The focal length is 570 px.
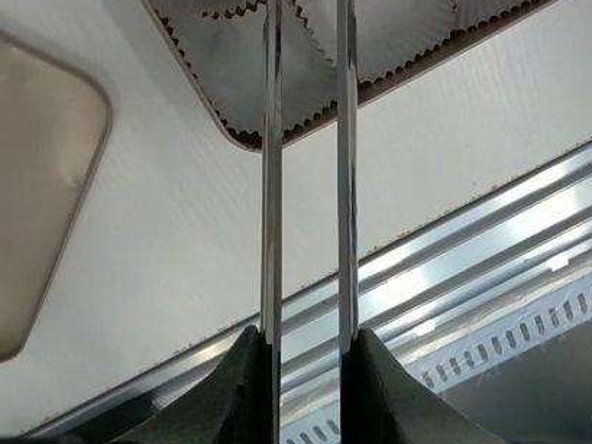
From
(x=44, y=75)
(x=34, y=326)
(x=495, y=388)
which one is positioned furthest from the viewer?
(x=495, y=388)

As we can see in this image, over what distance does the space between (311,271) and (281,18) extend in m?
0.151

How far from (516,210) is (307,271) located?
5.38 inches

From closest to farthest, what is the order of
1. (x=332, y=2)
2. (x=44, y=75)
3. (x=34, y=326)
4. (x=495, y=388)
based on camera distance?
(x=332, y=2) < (x=44, y=75) < (x=34, y=326) < (x=495, y=388)

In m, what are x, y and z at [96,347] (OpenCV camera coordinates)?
(-0.126, 0.080, 0.358)

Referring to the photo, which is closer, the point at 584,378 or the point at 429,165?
the point at 429,165

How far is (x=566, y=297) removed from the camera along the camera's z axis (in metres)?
0.383

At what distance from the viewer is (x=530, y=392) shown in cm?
41.6

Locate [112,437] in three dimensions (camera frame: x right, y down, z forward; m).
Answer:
(-0.123, 0.145, 0.375)

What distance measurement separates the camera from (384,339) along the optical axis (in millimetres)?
381

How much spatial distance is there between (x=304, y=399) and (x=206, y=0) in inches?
10.34

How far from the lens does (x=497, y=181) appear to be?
34.3 cm

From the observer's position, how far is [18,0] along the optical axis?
278 millimetres

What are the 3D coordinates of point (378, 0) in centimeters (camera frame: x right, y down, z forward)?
(4.1, -10.8, 28.6)

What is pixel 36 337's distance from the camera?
350 mm

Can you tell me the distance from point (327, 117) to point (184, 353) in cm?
18.5

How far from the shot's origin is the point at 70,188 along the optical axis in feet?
1.030

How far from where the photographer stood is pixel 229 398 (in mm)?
94

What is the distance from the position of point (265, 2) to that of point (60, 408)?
0.287 m

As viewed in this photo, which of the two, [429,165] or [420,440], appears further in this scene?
[429,165]

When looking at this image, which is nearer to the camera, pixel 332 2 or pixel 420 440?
pixel 420 440

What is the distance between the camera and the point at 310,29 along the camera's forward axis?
267 millimetres

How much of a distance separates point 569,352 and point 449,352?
0.313 ft
